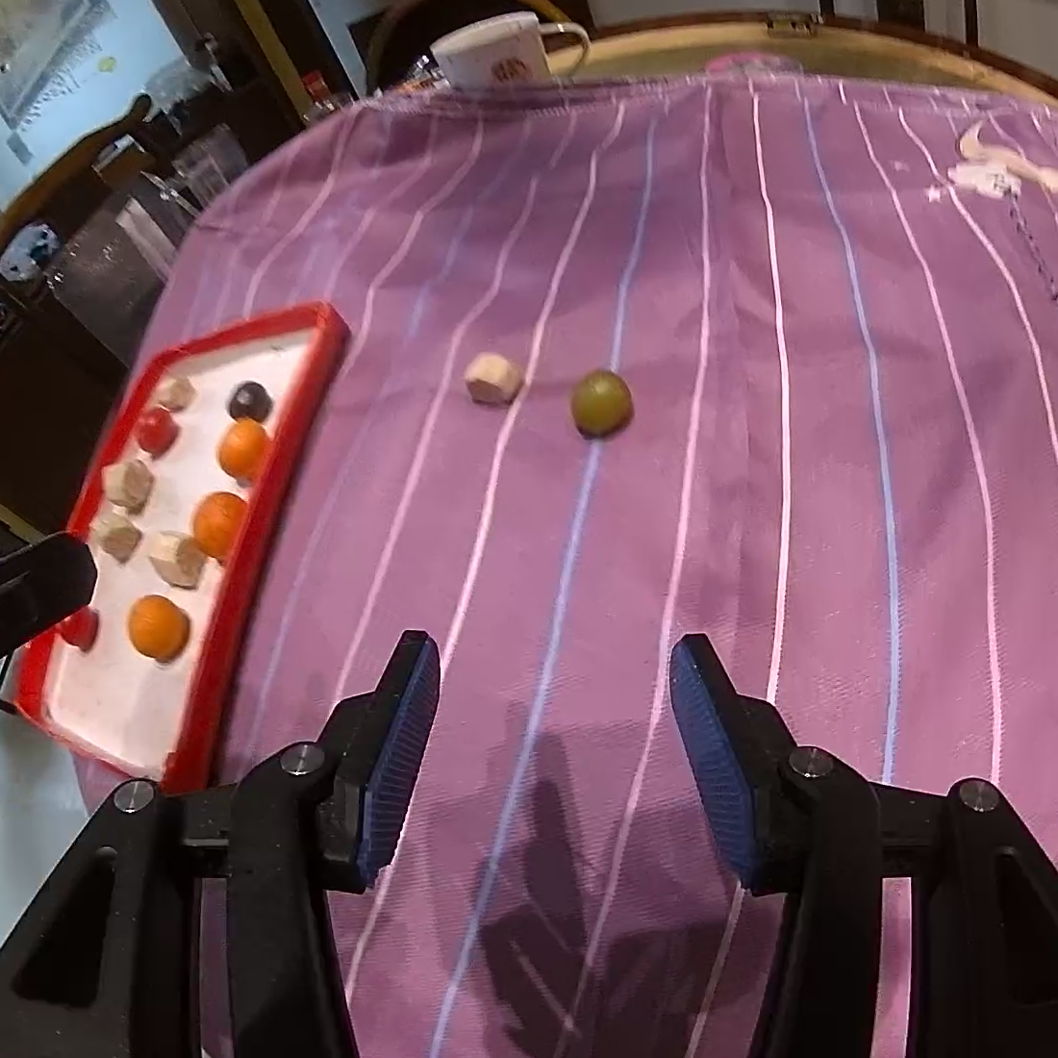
Would the red-rimmed white tray near (228, 599) have to move rightward in the picture to reach its centre?
Yes
With pixel x increasing to the right, is the red-rimmed white tray near (228, 599)'s x-coordinate minus the image centre's x positive or negative?
Negative
If the green round fruit near (600, 401) were moved to exactly where the white mug is, would it look smaller in the photo?
Yes
